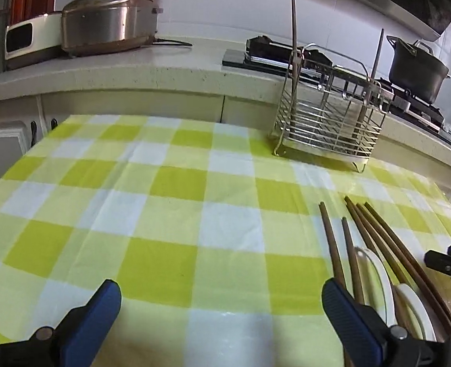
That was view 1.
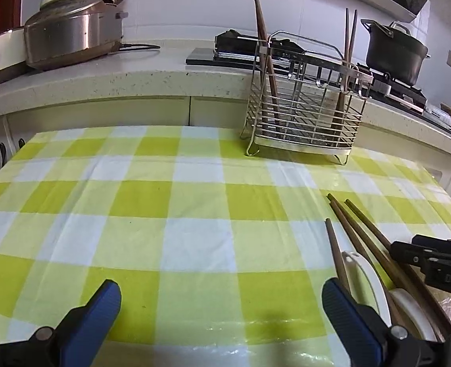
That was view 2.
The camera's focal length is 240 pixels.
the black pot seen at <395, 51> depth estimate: 51 centimeters
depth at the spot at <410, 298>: 14 centimeters
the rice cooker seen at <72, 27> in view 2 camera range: 41 centimeters
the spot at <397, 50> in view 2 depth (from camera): 51 centimeters
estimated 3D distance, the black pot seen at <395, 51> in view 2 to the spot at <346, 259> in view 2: 69 centimeters
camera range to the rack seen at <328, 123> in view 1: 32 centimeters
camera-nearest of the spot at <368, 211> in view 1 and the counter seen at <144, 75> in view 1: the spot at <368, 211> in view 1
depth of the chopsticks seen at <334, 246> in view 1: 21 centimeters
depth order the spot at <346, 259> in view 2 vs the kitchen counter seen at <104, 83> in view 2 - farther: the kitchen counter seen at <104, 83> in view 2
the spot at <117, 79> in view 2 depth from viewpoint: 32 centimeters
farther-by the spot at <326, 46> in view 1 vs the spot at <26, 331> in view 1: 71 centimeters
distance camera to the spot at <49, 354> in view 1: 5 centimeters
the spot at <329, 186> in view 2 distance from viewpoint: 29 centimeters
